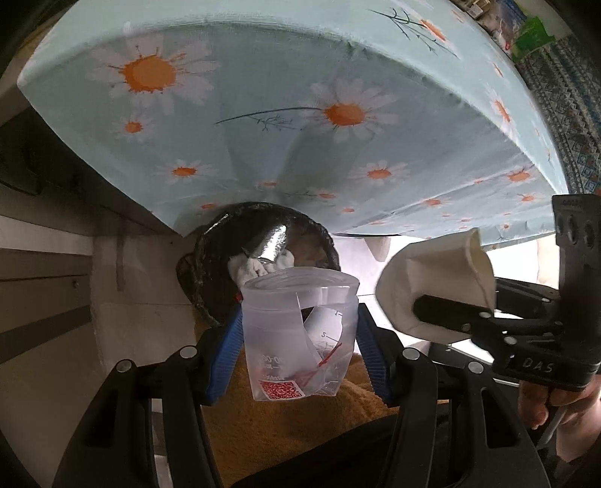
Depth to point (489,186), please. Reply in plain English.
From the viewpoint of this photo, point (489,186) is 7.5 inches away.
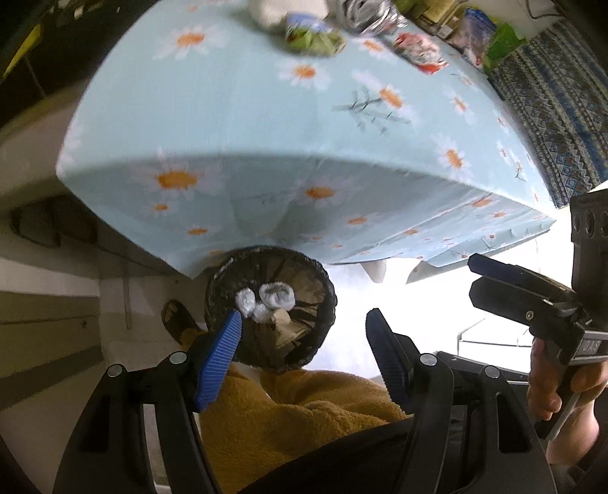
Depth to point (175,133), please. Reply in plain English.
From the viewpoint of this photo, point (175,133) is 3.9 inches away.
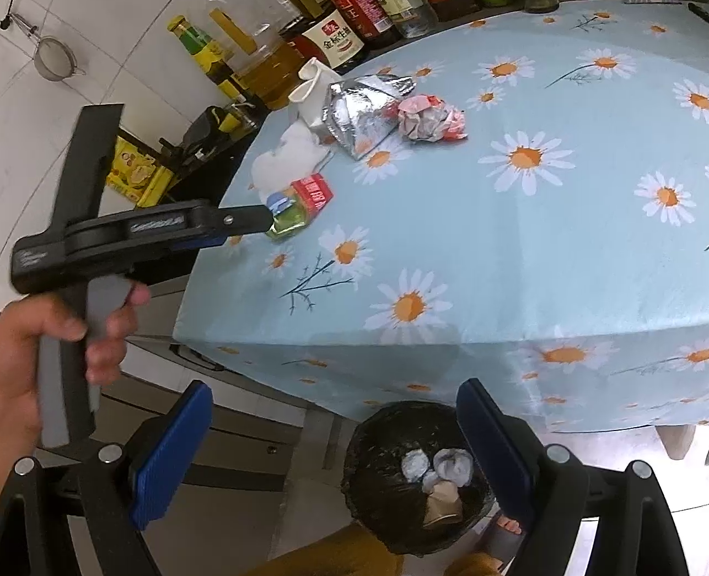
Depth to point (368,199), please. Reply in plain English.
From the viewpoint of this photo, point (368,199) is 10.6 inches away.
